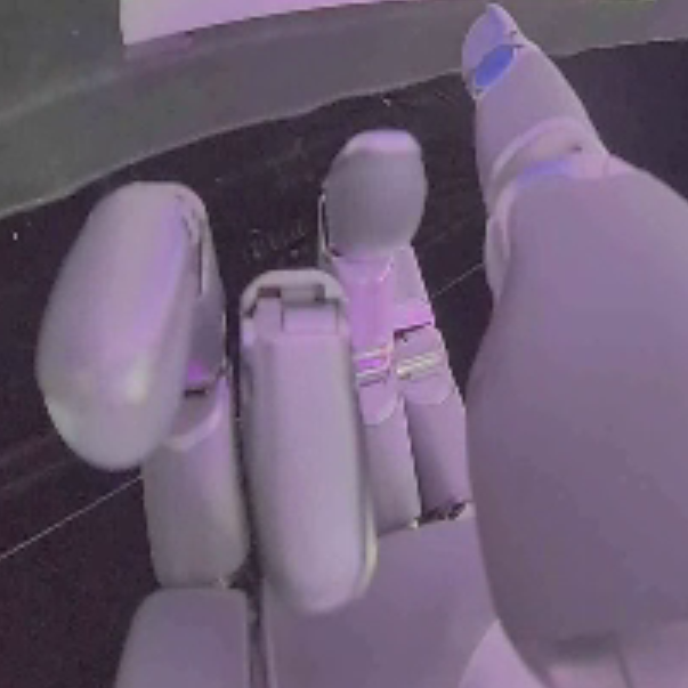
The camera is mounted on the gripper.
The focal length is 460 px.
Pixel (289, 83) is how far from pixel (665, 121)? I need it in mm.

That's roughly 1043 mm.

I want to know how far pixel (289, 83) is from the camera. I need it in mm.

220 mm or so.

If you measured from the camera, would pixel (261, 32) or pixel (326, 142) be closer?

It looks like pixel (261, 32) is nearer.

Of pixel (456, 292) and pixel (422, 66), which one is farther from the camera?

That would be pixel (456, 292).

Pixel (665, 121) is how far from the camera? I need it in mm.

Around 843 mm.

